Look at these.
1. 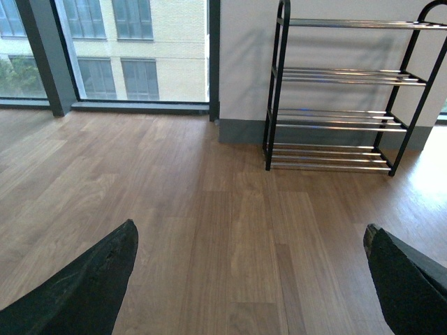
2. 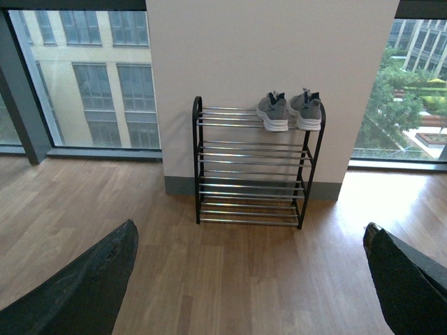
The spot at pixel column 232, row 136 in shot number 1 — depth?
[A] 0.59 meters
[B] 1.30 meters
[B]
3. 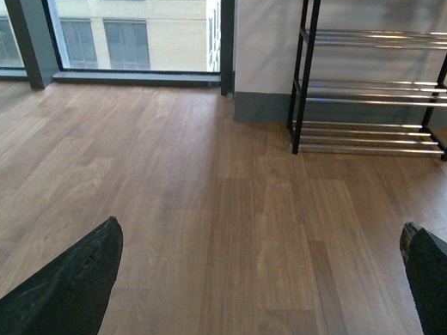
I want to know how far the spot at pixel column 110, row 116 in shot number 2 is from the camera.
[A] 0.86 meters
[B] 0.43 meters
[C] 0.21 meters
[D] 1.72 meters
[D]
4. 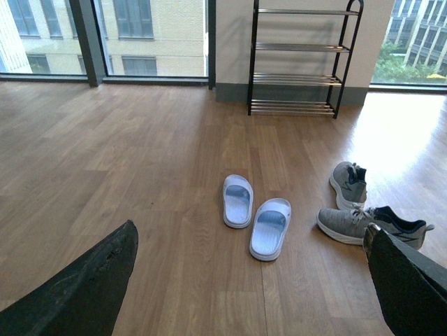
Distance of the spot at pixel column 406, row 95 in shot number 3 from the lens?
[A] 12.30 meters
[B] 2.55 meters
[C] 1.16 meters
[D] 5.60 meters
[C]
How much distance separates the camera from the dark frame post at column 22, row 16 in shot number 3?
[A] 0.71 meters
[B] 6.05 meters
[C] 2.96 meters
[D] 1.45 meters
[D]
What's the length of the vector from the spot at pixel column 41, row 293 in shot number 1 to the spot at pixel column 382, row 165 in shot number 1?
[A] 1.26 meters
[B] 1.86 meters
[A]
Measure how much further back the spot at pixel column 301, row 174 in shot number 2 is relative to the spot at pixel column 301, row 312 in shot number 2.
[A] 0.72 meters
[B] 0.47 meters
[B]
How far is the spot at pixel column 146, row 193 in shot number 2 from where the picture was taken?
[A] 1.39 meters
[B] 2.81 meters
[A]
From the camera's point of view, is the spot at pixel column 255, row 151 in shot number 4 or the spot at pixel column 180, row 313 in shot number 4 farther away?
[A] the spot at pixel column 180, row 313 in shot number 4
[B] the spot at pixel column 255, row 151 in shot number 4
[B]
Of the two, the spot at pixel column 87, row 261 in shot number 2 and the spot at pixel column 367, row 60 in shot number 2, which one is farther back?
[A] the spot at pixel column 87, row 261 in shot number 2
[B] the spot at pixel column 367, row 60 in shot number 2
[B]
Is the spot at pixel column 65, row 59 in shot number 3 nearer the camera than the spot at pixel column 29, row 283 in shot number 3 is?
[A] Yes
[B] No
[B]
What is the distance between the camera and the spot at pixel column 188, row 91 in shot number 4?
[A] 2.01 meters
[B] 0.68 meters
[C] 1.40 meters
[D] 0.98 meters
[A]
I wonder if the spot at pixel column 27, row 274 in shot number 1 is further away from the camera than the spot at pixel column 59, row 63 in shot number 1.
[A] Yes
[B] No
[B]
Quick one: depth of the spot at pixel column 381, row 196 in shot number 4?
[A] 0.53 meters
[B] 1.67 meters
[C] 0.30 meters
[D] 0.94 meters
[D]
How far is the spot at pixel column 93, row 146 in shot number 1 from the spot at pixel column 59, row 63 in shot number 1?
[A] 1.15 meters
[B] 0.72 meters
[B]
